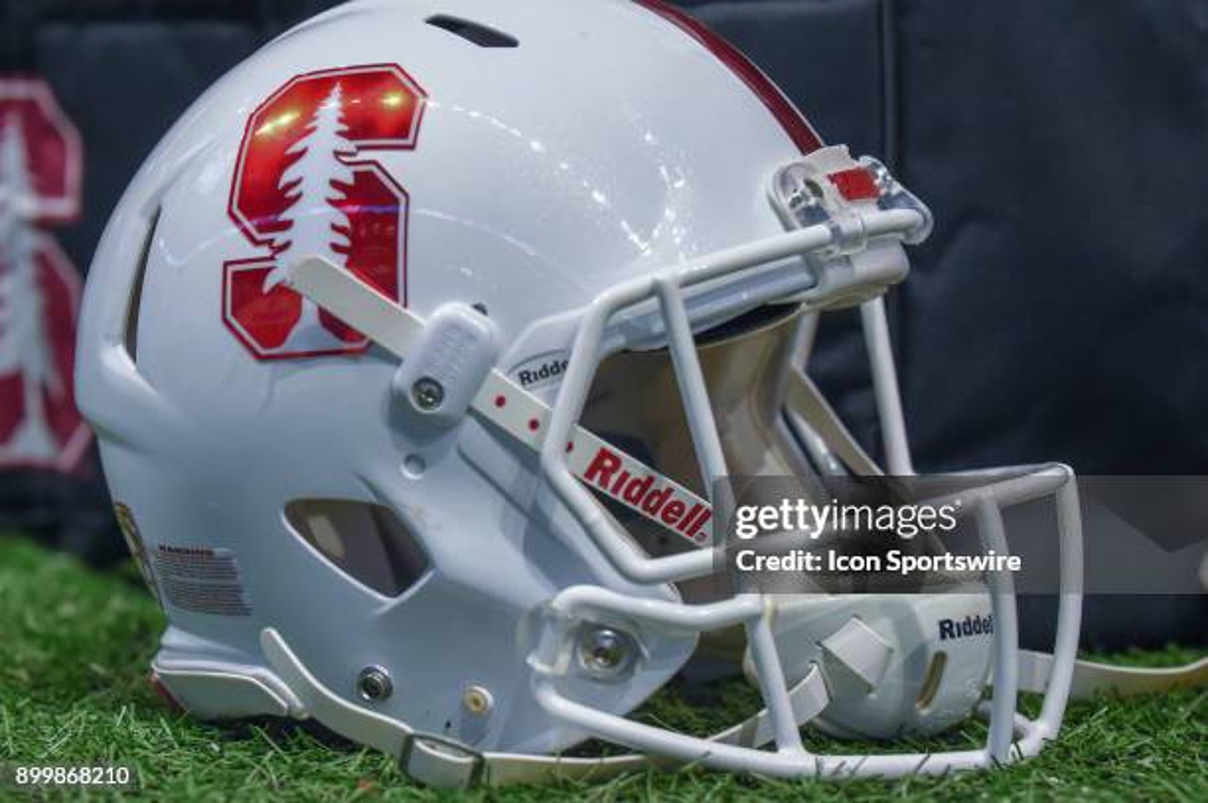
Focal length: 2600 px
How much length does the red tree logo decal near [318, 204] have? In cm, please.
The real-world length of the red tree logo decal near [318, 204] comes to approximately 9.1 cm.
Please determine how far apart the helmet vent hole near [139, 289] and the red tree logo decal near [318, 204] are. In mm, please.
From the helmet vent hole near [139, 289] to the red tree logo decal near [318, 204] it is 81 mm.
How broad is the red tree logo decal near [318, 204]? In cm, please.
The red tree logo decal near [318, 204] is approximately 5.4 cm in width.
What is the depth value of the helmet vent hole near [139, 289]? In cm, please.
The z-distance from the camera to the helmet vent hole near [139, 289] is 82.4 cm.
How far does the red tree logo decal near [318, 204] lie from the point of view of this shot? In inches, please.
The distance from the camera to the red tree logo decal near [318, 204] is 30.6 in.
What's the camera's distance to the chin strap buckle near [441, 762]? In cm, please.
In this image, the depth of the chin strap buckle near [441, 762] is roughly 77.0 cm.
